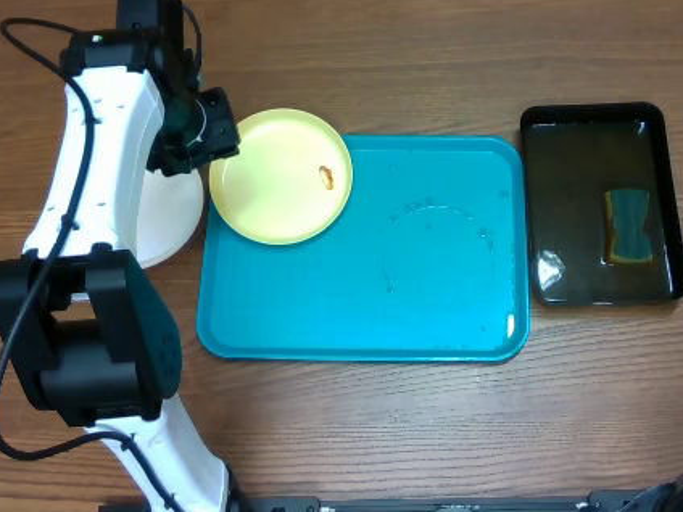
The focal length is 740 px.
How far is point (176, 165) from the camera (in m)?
0.769
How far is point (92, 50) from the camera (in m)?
0.589
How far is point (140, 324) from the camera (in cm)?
47.7
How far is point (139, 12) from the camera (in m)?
0.665
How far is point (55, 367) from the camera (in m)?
0.486
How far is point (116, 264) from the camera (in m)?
0.462
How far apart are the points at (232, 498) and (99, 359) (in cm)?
27.5
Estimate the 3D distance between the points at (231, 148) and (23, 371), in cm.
35.4
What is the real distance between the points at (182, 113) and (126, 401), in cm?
29.5
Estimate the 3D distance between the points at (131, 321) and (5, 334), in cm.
8.1
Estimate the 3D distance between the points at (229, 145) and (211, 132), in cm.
2.5
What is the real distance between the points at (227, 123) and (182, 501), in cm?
37.0
